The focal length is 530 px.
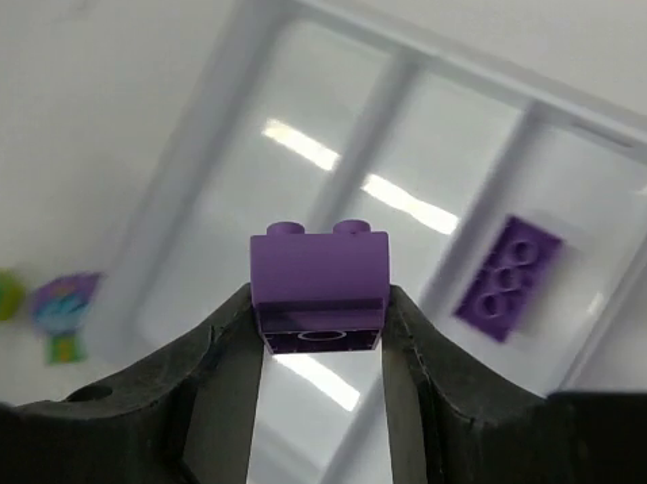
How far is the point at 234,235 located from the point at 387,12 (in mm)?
178

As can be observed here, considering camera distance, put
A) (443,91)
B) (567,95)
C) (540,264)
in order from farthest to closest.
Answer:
(443,91)
(567,95)
(540,264)

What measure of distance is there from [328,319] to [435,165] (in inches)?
8.03

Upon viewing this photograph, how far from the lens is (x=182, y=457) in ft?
0.241

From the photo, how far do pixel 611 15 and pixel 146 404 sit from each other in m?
0.323

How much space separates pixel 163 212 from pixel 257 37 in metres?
0.134

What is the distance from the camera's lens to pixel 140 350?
384mm

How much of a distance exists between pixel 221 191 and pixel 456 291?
0.173 metres

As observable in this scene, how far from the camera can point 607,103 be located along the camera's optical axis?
11.29 inches

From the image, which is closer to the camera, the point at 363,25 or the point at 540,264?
the point at 540,264

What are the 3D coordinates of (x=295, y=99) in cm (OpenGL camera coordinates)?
(-1.8, 9.5, -35.3)

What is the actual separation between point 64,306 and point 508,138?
31.6cm

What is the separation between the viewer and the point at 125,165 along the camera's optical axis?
16.02 inches

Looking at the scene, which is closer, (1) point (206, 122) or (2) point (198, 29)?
(1) point (206, 122)

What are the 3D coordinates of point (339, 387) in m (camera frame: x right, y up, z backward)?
(0.010, -0.090, -0.331)

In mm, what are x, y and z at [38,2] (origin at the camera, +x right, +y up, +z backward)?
(-242, 205, -453)

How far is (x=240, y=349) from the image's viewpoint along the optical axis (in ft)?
0.368

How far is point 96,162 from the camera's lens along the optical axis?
1.369 feet

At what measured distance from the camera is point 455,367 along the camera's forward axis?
8.7cm

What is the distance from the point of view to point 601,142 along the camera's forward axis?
0.277m

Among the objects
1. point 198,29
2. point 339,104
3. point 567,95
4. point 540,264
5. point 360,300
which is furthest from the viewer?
point 198,29

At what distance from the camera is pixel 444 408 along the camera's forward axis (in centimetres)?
6.6

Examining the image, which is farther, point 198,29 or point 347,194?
point 198,29
